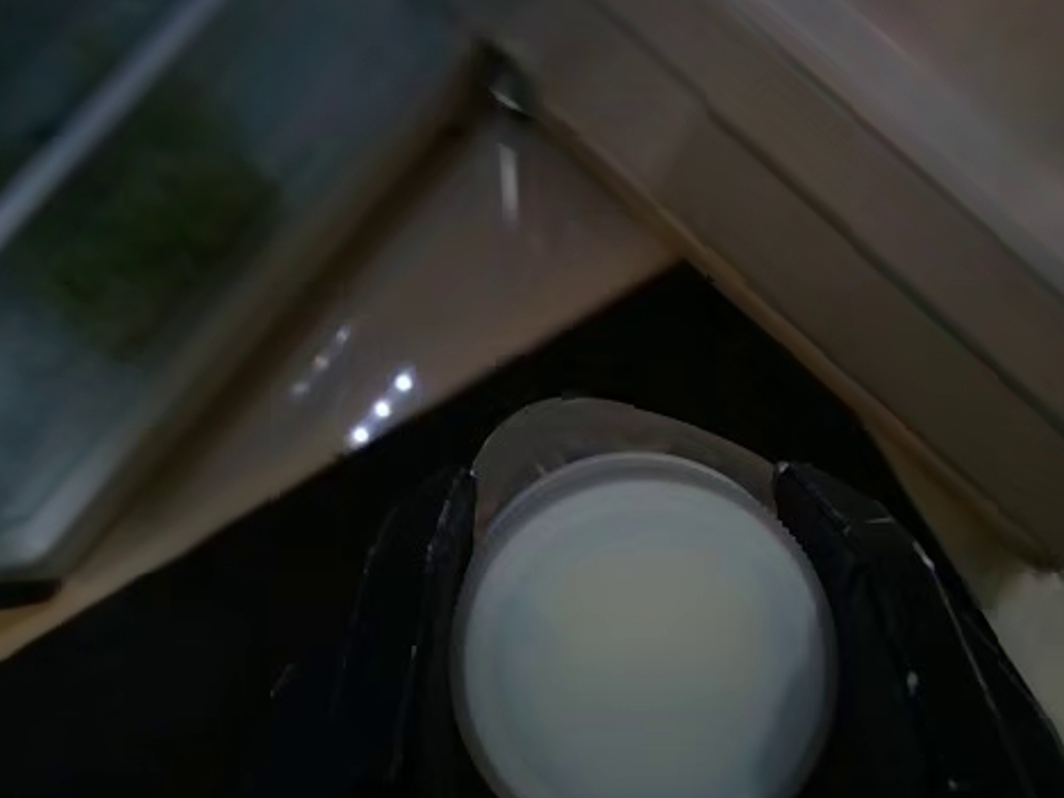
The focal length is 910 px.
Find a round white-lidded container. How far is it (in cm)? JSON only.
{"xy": [639, 655], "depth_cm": 8.0}
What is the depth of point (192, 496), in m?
0.620
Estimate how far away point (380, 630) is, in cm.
7.4
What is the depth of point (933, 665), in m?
0.070
